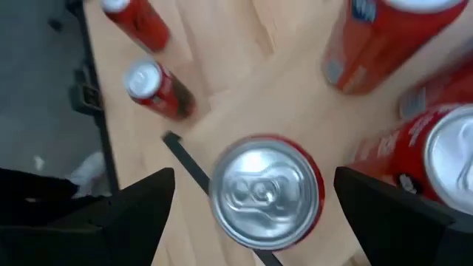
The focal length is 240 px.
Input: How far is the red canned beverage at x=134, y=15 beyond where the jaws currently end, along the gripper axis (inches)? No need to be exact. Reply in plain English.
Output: The forward distance from the fingertips along the tool axis to the red canned beverage at x=134, y=15 is 12 in.
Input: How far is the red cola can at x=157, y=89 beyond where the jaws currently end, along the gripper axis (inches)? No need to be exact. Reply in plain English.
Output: The forward distance from the fingertips along the tool axis to the red cola can at x=157, y=89 is 8 in.
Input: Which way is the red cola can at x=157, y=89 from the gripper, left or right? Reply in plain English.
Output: The lateral correction needed for the red cola can at x=157, y=89 is to the left.
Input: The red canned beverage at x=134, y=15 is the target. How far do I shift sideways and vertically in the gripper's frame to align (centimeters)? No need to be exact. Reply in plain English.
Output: To line the gripper up with the red canned beverage at x=134, y=15 in its own frame, it should move 16 cm to the left and 10 cm up.
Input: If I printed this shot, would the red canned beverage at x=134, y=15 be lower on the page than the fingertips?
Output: No.
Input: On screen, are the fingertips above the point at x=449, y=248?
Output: Yes.
